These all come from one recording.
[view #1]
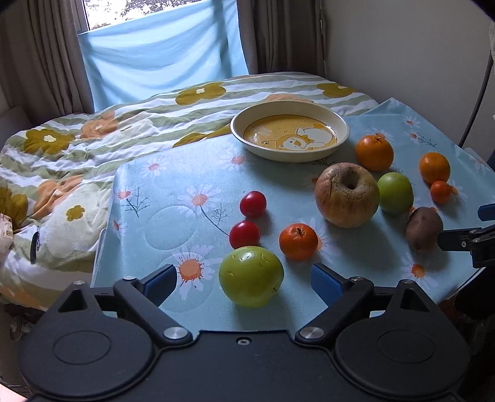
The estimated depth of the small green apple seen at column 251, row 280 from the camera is 17.5cm.
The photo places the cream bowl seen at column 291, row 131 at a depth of 38.9cm.
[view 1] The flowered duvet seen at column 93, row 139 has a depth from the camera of 93.0cm.
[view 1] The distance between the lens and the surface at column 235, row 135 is 33.7cm.
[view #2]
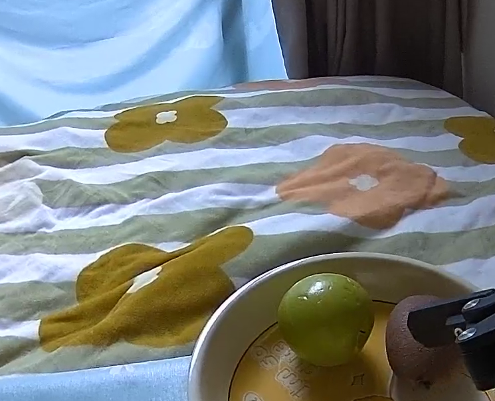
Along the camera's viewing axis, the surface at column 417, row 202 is 77.0cm out.
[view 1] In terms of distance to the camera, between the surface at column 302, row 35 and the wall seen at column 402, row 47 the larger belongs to the surface at column 302, row 35.
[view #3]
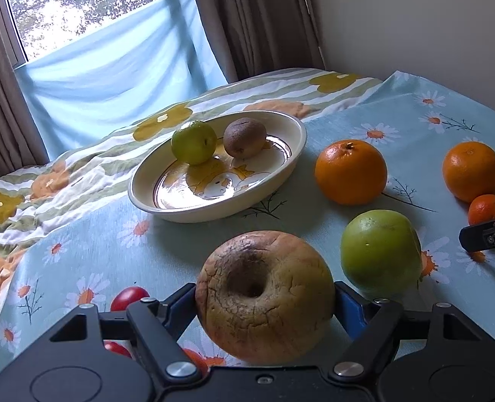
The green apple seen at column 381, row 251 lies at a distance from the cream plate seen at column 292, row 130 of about 20.0cm.
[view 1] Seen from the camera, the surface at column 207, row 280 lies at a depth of 22.5cm.
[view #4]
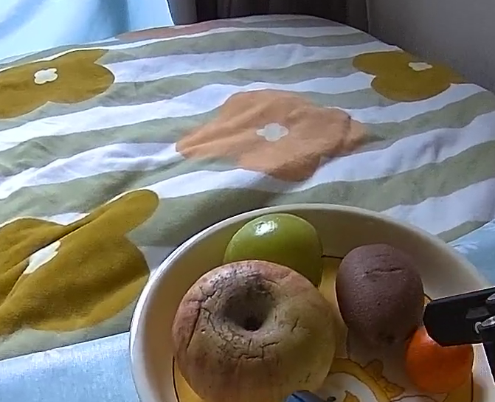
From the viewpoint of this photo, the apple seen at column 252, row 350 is 21.9cm away.
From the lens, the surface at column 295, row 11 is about 150.2cm away.
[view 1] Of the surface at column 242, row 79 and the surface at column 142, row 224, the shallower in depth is the surface at column 142, row 224.
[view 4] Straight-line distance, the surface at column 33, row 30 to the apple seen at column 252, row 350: 140.6cm.
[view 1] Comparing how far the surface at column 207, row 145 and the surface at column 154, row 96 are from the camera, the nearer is the surface at column 207, row 145.
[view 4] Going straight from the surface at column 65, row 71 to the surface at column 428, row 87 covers 69.3cm.
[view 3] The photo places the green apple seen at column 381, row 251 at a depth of 14.0cm.
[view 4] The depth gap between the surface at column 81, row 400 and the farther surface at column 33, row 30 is 112.4cm.
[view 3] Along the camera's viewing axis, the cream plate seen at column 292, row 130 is 30.8cm out.
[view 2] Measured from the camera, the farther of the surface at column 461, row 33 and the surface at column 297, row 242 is the surface at column 461, row 33.
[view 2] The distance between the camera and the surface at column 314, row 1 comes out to 138.8cm.
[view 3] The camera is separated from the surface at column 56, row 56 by 115.3cm.
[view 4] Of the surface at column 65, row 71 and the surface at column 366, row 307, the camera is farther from the surface at column 65, row 71.
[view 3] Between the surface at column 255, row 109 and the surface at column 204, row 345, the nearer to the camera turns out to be the surface at column 204, row 345.
